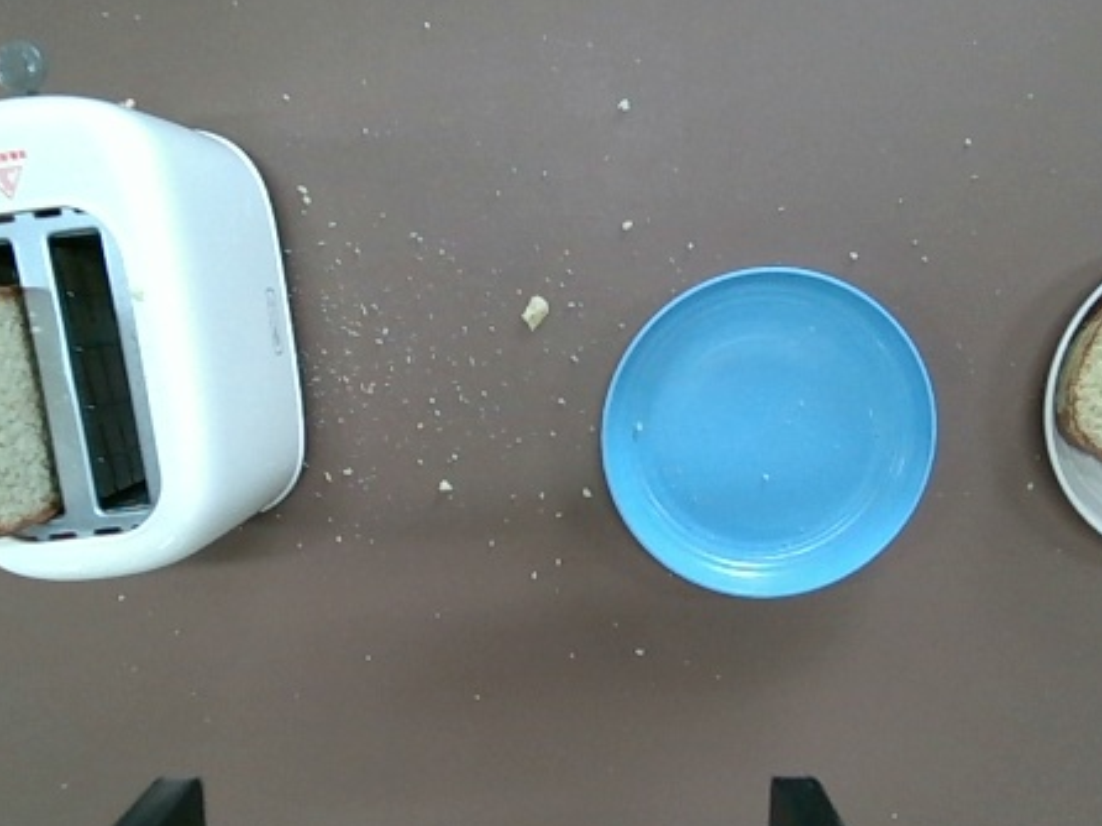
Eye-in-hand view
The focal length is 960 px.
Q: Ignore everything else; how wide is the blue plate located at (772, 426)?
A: 19.4 cm.
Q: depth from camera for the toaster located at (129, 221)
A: 42.0 cm.
